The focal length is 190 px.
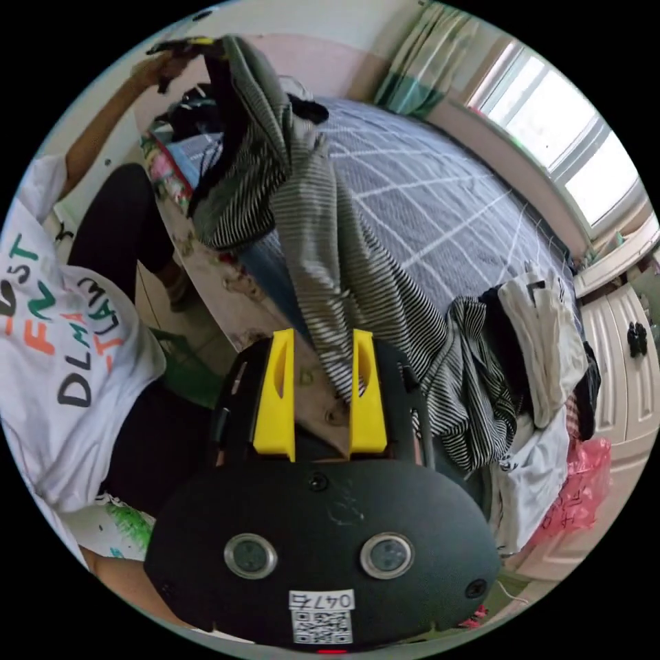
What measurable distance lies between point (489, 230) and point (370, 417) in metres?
0.669

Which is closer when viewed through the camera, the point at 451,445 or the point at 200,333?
the point at 451,445

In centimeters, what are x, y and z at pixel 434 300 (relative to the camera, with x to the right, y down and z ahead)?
(16.1, -5.3, 27.4)

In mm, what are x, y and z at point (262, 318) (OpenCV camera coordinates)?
(-81, -18, 215)

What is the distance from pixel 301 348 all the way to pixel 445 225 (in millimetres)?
423

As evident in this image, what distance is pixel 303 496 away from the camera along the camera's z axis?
4.1cm

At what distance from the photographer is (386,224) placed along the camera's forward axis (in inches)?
11.99

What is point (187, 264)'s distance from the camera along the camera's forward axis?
0.218 m

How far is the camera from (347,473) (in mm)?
47

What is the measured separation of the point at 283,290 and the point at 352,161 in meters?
0.401

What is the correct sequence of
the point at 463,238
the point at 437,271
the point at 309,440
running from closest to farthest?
the point at 309,440 < the point at 437,271 < the point at 463,238

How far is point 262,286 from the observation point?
0.720ft

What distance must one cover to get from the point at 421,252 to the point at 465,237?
0.193 metres

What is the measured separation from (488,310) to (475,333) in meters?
0.073

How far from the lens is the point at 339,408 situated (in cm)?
20.4

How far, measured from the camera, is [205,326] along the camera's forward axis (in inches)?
23.30

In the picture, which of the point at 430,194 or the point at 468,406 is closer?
the point at 468,406

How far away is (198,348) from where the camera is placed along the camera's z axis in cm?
56.7

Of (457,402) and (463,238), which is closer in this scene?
(457,402)

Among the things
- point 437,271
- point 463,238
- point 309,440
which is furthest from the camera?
point 463,238

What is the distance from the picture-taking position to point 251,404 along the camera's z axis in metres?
0.071

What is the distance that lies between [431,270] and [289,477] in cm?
34.0

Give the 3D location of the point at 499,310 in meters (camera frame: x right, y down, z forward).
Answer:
(0.298, -0.042, 0.264)
